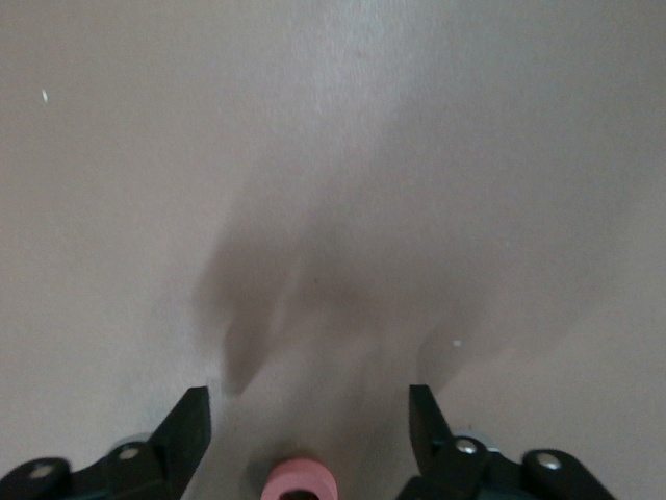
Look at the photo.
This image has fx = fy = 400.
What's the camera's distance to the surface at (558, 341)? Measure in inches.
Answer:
6.3 inches
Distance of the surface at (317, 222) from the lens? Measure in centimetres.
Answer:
15.6 centimetres
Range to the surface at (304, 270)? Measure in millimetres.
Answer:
159 millimetres
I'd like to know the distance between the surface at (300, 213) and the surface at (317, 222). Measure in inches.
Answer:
0.3 inches
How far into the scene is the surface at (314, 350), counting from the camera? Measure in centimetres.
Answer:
16.4 centimetres
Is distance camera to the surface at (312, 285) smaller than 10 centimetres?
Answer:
no
